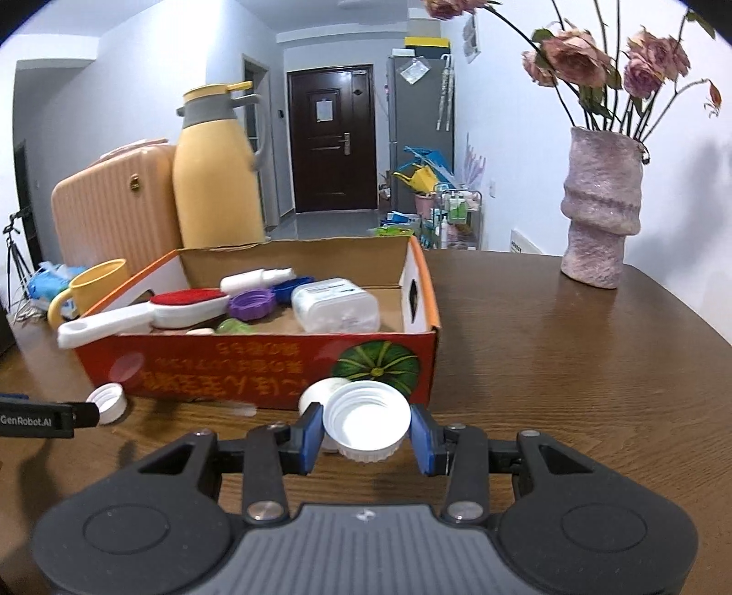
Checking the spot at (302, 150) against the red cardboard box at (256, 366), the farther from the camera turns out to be the spot at (302, 150).
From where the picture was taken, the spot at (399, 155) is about 103.1 inches away.
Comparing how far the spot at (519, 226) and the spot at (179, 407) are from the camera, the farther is the spot at (519, 226).
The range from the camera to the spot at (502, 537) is 1.9 inches.
